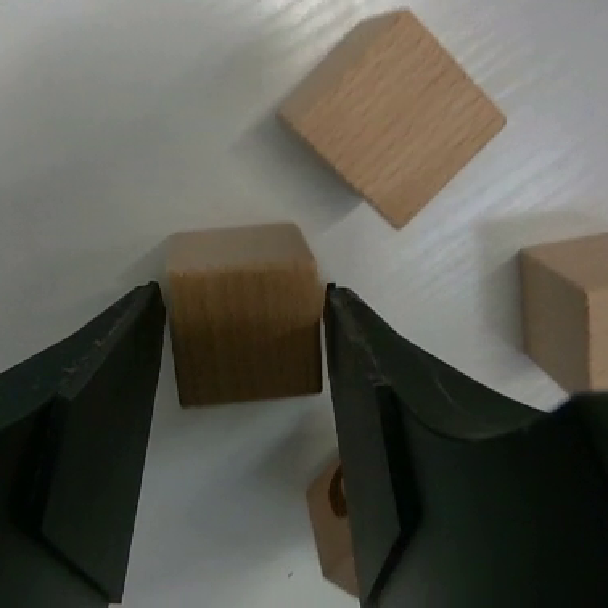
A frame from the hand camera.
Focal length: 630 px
Is it untrue that the small light-brown wooden cube at column 246, row 290 is not right of the plain wood block at column 388, row 110?

no

Reading the scene right to left like a line of text, which comes first, the plain wood block at column 388, row 110 or the small light-brown wooden cube at column 246, row 290?

the plain wood block

If the items were numbered upward starting from the bottom of the picture, which of the plain wood block at column 388, row 110 or the small light-brown wooden cube at column 246, row 290 gets the smaller number?

the small light-brown wooden cube

